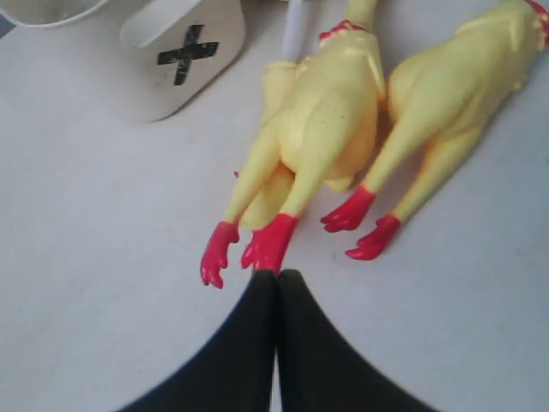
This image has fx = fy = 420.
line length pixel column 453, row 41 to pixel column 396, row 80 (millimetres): 44
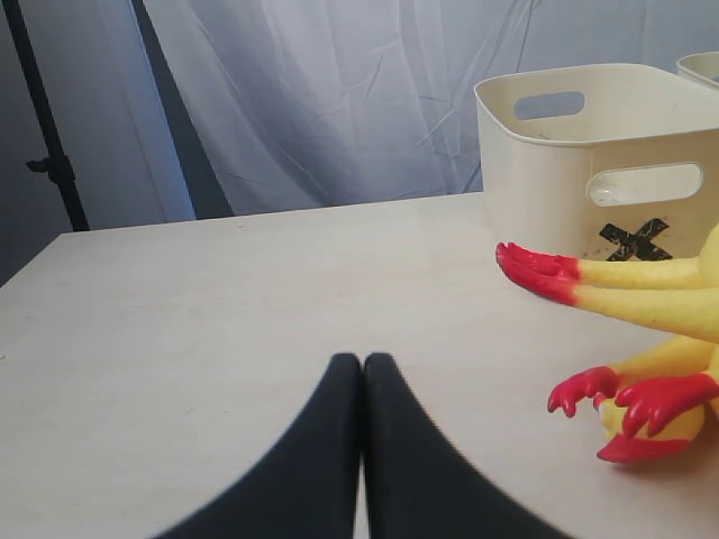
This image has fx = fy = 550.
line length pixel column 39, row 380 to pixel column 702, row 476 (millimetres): 476
